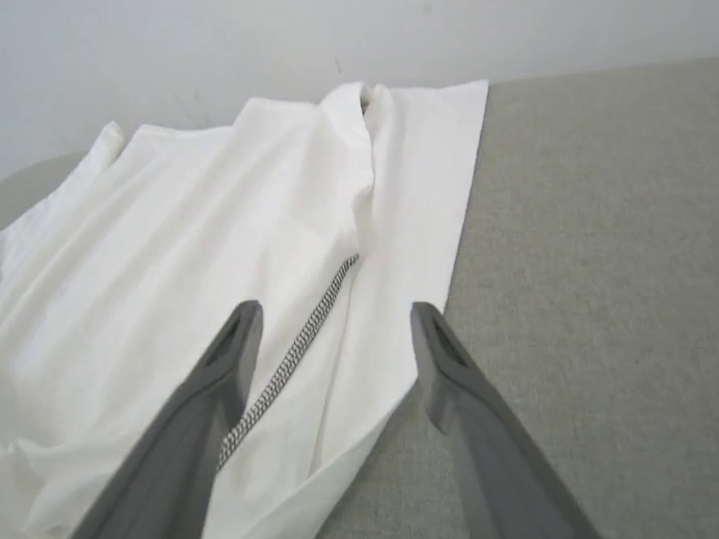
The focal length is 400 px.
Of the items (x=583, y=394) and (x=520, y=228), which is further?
(x=520, y=228)

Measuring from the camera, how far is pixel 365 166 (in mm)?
296

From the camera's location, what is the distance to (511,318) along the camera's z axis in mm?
199

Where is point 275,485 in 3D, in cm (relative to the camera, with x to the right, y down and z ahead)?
(-3.5, 9.1, 16.4)

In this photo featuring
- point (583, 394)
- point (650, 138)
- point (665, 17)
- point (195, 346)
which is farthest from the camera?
point (665, 17)

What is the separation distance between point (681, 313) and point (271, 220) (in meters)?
0.230

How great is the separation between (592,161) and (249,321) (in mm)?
263

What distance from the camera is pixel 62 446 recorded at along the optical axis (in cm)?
18.9

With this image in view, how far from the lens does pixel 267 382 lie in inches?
7.45

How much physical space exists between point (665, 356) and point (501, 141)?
0.620 ft

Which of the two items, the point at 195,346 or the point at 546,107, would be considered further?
the point at 546,107

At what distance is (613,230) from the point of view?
222 millimetres

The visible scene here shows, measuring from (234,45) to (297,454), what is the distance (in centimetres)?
55.1

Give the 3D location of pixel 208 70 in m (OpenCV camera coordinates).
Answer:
(-0.223, -0.293, 0.559)

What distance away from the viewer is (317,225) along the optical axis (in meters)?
0.258

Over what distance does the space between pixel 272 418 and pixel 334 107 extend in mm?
267

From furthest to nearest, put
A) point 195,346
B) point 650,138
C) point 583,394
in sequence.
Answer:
point 650,138 → point 195,346 → point 583,394

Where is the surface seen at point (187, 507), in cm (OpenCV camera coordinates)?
(-2.8, 3.9, 6.2)

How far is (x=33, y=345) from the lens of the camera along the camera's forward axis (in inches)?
9.57

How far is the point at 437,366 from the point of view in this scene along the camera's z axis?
8.7 cm

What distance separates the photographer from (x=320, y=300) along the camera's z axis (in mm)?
213

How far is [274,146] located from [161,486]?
0.324m

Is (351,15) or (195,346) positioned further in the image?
(351,15)
